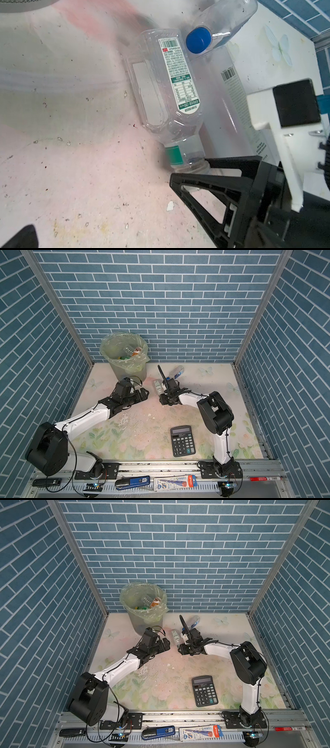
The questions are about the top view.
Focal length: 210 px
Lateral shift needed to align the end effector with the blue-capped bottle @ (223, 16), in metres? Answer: It comes to 0.122 m to the right.
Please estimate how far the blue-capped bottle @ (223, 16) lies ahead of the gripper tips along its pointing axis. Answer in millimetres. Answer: 264 mm from the fingertips.
